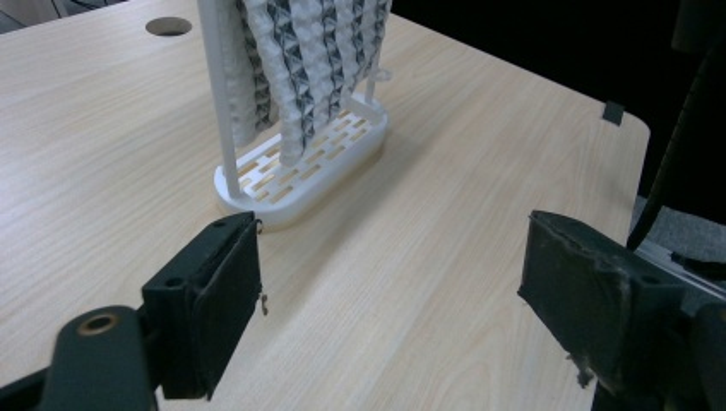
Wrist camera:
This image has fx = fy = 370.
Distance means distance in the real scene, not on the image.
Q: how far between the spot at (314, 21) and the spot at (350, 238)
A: 0.144 metres
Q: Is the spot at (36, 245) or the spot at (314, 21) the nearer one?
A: The spot at (314, 21)
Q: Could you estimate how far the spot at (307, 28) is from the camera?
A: 0.168 metres
